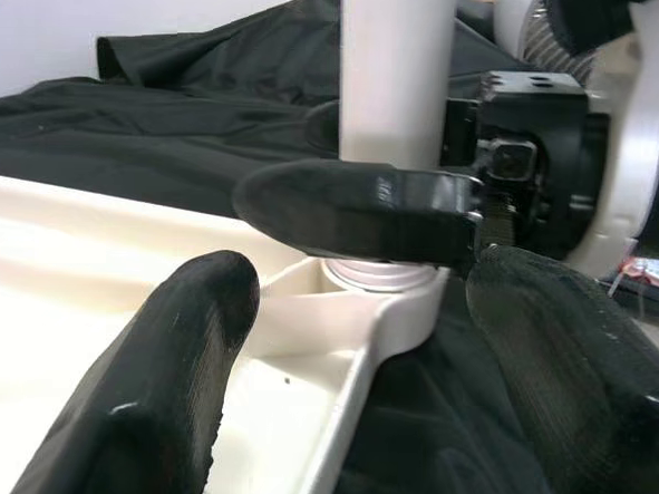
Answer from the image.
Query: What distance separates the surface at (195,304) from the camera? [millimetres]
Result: 72 mm
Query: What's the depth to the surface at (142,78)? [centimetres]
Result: 55 cm
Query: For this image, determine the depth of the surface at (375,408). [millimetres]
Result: 191 mm
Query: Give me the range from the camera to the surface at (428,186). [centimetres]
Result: 10 cm
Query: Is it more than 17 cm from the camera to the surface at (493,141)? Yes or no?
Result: no
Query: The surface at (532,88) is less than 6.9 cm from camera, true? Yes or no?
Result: no
